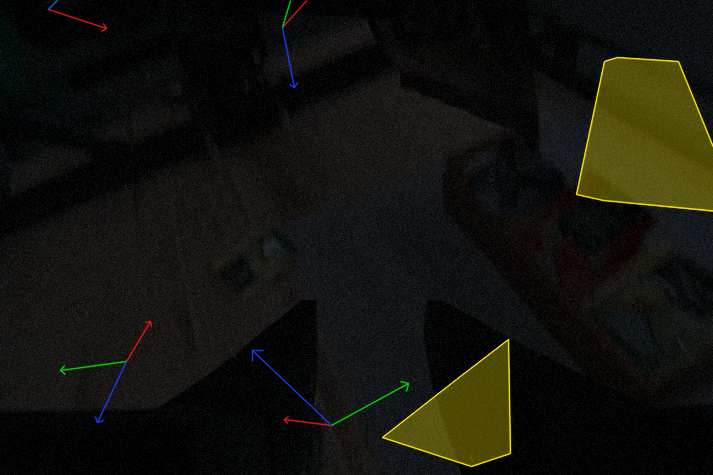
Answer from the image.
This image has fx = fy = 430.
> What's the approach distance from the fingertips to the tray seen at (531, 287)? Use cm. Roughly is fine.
Estimated 21 centimetres.
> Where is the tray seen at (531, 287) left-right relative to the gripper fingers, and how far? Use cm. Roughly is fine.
I'd say 14 centimetres right.
